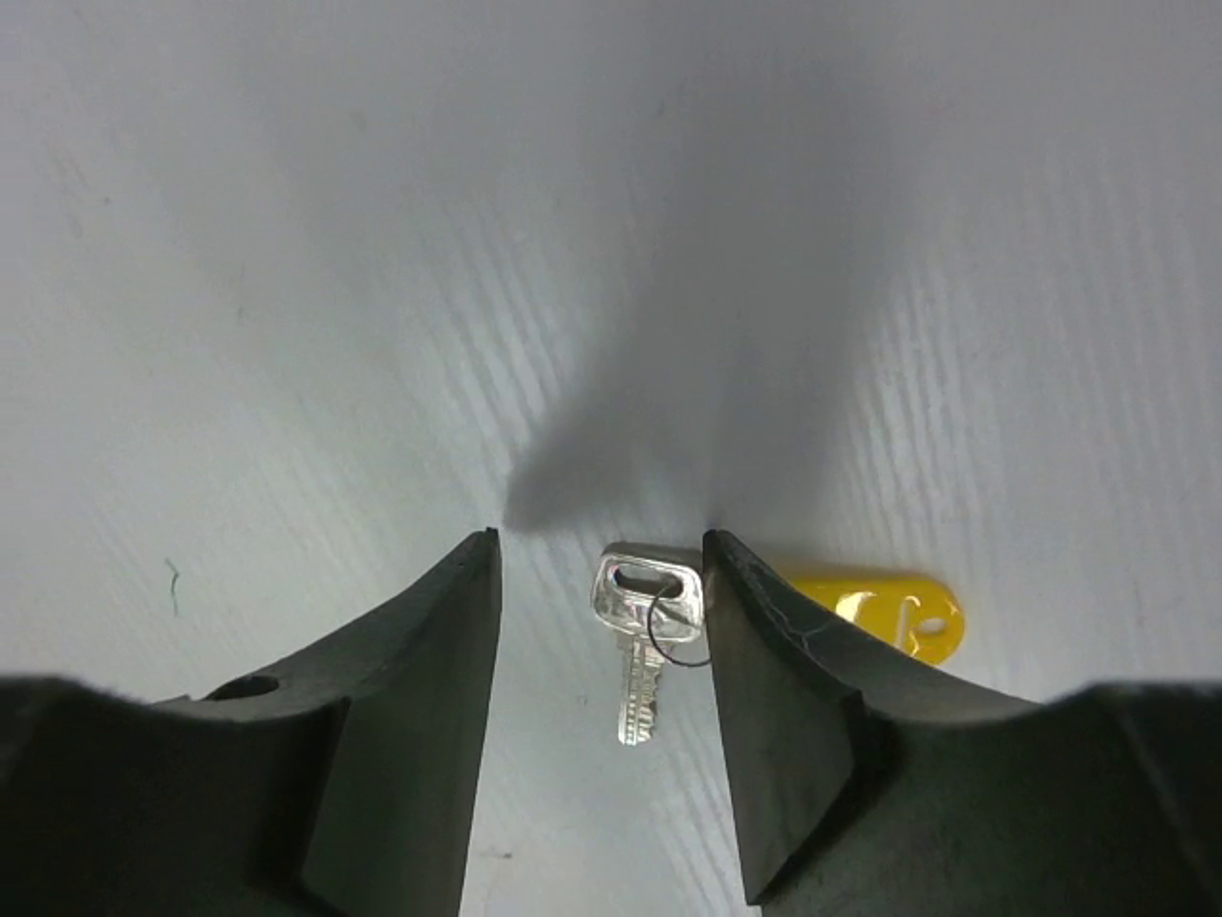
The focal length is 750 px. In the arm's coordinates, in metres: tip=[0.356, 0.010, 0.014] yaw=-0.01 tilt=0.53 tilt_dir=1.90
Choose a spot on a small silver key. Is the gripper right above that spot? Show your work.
Small silver key: pixel (640, 640)
Going straight down, the gripper lands at: (608, 529)
Error right in the image ≈ 0.007 m
Error up in the image ≈ -0.028 m
Image right, in the arm's axes = (cos(yaw), sin(yaw)) = (cos(-0.01), sin(-0.01)) = (1.000, -0.010)
Image up, in the arm's axes = (-sin(yaw), cos(yaw)) = (0.010, 1.000)
Move = error right × image right + error up × image up = 0.007 × (1.000, -0.010) + (-0.028) × (0.010, 1.000) = (0.007, -0.028) m
Goal = tip + move = (0.356, 0.010) + (0.007, -0.028) = (0.363, -0.018) m
Length of the move = √(0.007² + (-0.028)²) = 0.029 m
Lined up (within 0.02 m)? 0.029 ≥ 0.02, so no
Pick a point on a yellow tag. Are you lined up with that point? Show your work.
Yellow tag: pixel (883, 616)
Going straight down, the gripper lands at: (608, 529)
Error right in the image ≈ 0.055 m
Error up in the image ≈ -0.010 m
Image right, in the arm's axes = (cos(yaw), sin(yaw)) = (cos(-0.01), sin(-0.01)) = (1.000, -0.010)
Image up, in the arm's axes = (-sin(yaw), cos(yaw)) = (0.010, 1.000)
Move = error right × image right + error up × image up = 0.055 × (1.000, -0.010) + (-0.010) × (0.010, 1.000) = (0.055, -0.011) m
Goal = tip + move = (0.356, 0.010) + (0.055, -0.011) = (0.411, -0.001) m
Length of the move = √(0.055² + (-0.011)²) = 0.056 m
Lined up (within 0.02 m)? 0.056 ≥ 0.02, so no
